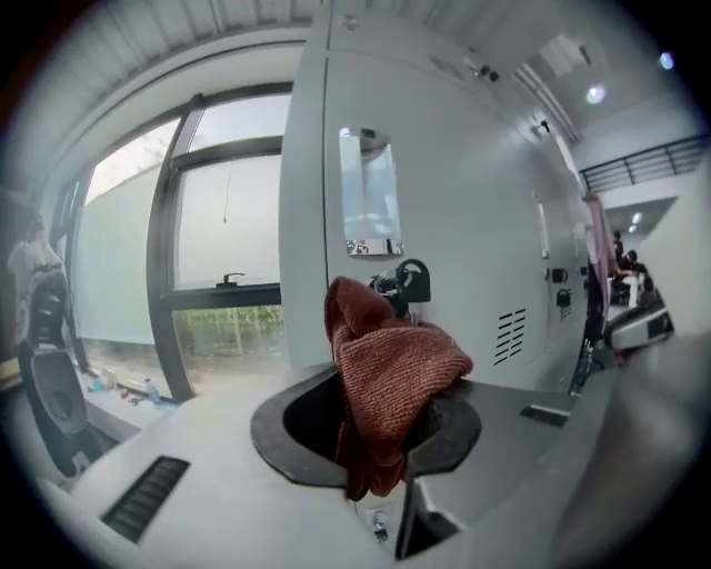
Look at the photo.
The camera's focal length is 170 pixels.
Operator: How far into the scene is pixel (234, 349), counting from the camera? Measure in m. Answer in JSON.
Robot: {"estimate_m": 0.823}
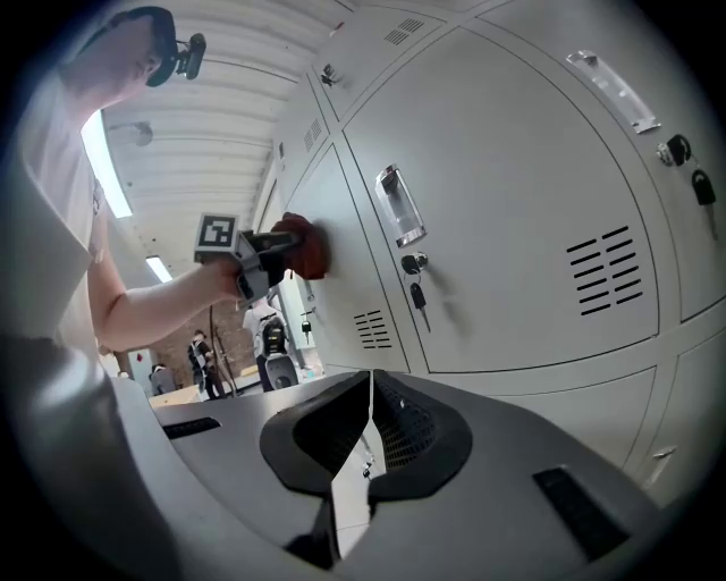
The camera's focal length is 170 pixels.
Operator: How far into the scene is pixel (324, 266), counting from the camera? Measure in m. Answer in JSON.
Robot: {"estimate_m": 0.333}
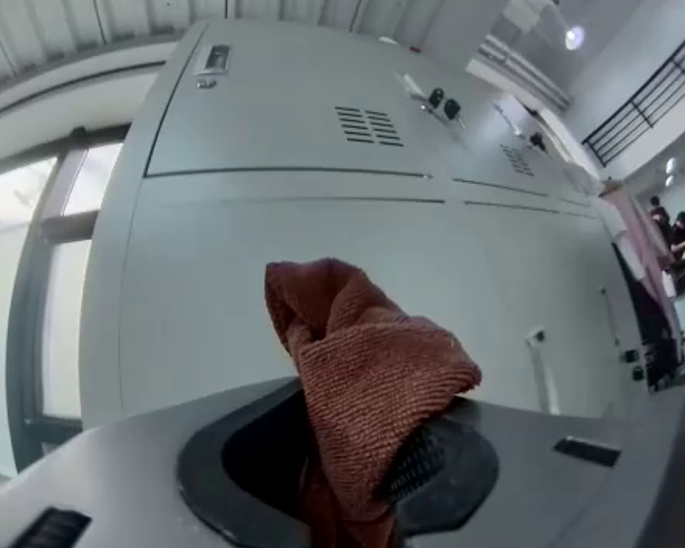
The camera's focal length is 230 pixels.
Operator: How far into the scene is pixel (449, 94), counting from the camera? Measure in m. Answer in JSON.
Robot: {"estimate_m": 0.352}
